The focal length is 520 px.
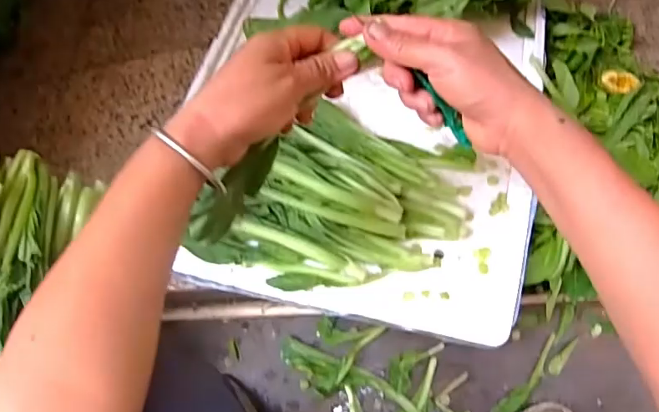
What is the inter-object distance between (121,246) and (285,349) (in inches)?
18.09

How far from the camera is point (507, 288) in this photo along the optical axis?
0.500 meters

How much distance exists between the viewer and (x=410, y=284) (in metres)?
0.521

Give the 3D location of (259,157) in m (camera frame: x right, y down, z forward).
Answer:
(-0.048, -0.034, 0.358)

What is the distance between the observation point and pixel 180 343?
2.277ft

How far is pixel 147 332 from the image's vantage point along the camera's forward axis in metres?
0.257

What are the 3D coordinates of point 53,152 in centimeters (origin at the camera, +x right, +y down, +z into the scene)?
(-40.3, -9.6, 68.2)

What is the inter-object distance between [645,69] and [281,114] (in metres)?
0.631

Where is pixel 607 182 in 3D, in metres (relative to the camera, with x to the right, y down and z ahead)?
(0.154, -0.019, 0.258)

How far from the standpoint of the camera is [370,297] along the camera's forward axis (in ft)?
1.696

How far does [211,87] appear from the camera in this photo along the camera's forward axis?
29.2 centimetres

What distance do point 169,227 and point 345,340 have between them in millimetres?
436

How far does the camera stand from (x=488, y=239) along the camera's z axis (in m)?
0.526

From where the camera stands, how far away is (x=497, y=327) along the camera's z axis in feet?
1.587

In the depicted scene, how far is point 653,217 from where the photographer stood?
9.51 inches
